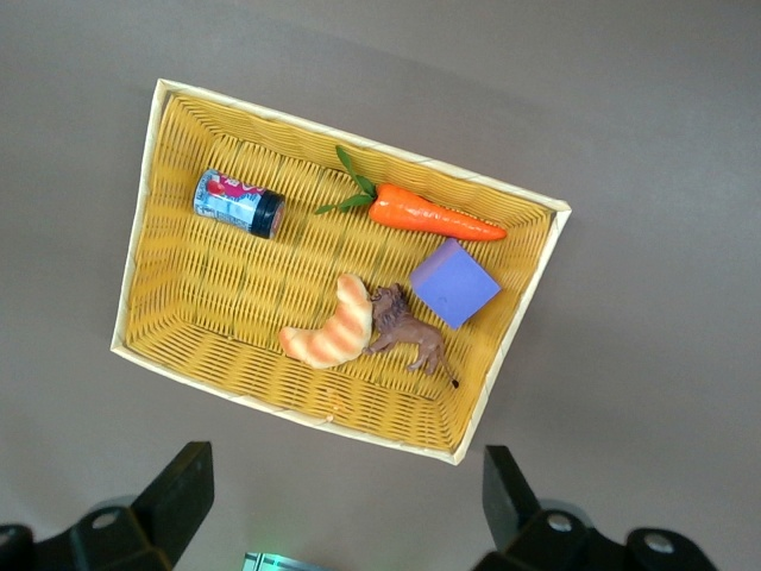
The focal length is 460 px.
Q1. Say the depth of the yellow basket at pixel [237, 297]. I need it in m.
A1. 0.515 meters

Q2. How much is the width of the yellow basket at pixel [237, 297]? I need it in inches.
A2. 15.0 inches

